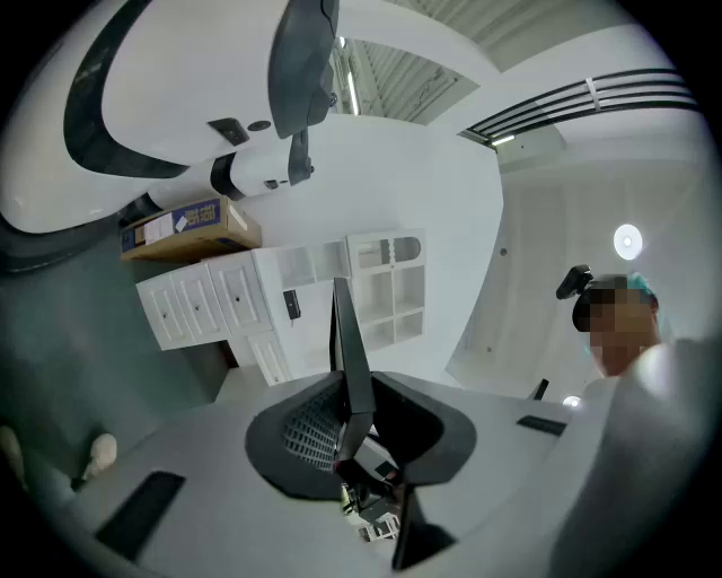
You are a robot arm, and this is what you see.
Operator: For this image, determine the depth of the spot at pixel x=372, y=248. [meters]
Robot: 1.02 meters
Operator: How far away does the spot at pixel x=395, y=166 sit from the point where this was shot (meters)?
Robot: 1.13 meters
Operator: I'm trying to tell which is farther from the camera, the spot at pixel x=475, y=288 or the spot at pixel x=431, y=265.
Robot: The spot at pixel x=475, y=288
